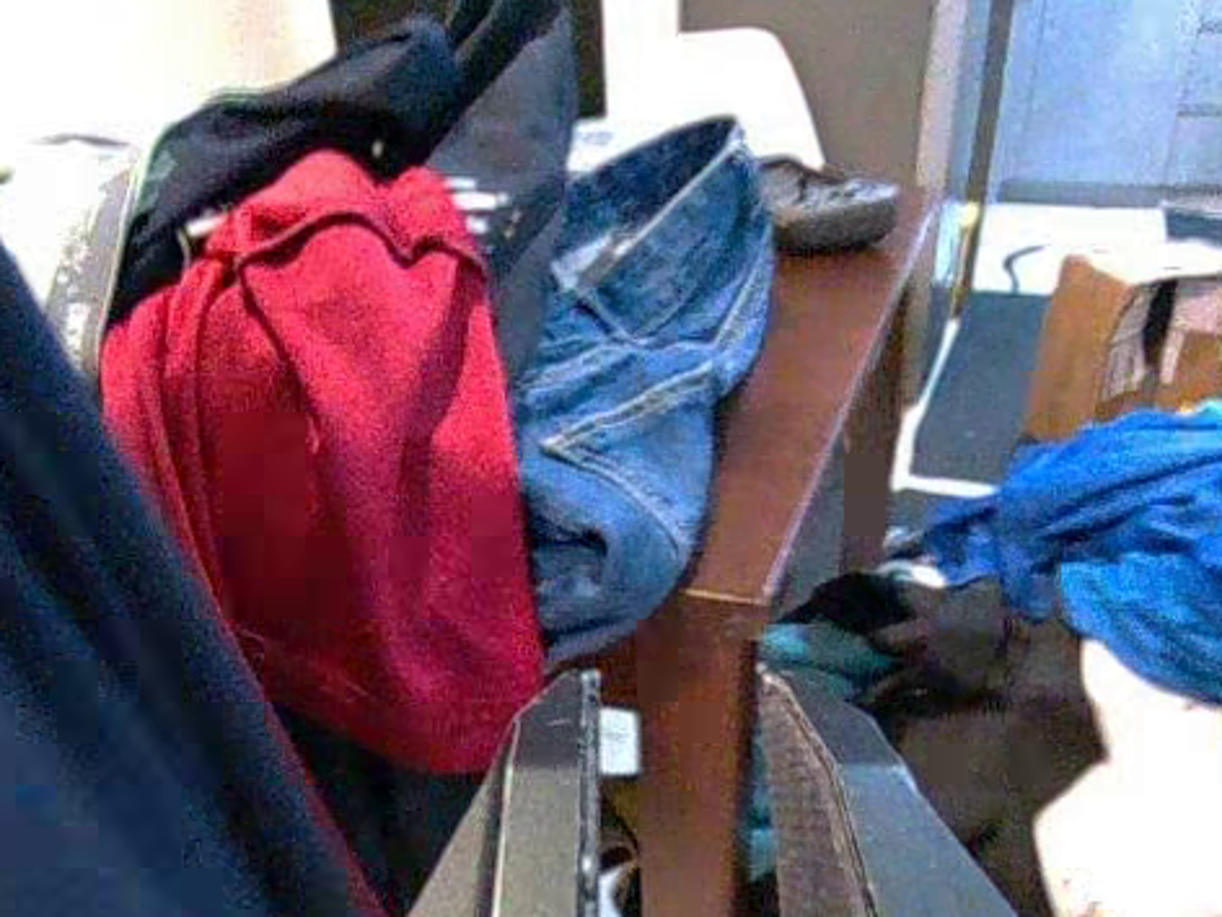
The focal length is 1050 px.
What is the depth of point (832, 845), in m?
0.086
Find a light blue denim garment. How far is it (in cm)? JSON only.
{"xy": [656, 325], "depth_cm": 48.5}
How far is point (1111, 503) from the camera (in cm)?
45.2
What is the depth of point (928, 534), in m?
0.544
